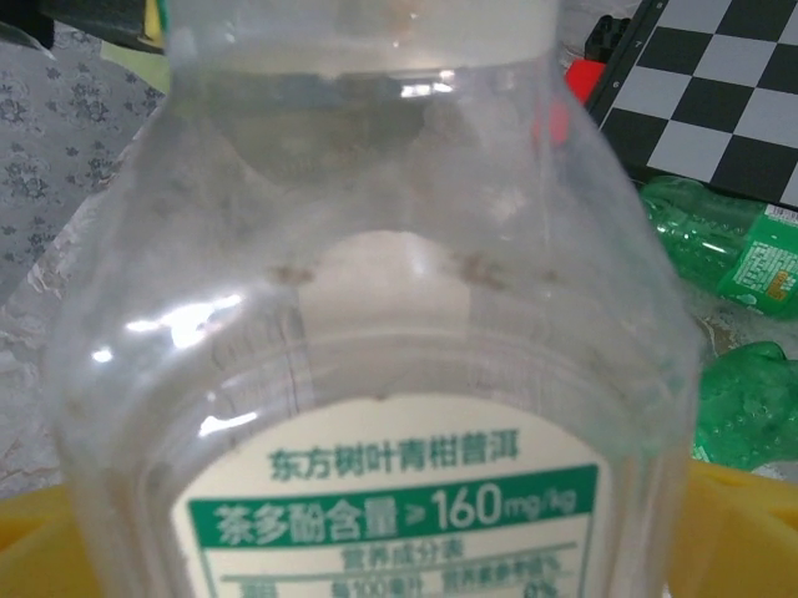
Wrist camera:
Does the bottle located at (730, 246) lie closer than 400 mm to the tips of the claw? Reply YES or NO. YES
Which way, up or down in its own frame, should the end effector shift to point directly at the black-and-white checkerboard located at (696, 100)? up
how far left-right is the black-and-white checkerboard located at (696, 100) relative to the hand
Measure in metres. 0.205 m right
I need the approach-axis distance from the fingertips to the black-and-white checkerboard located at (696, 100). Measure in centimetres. 29.1 cm
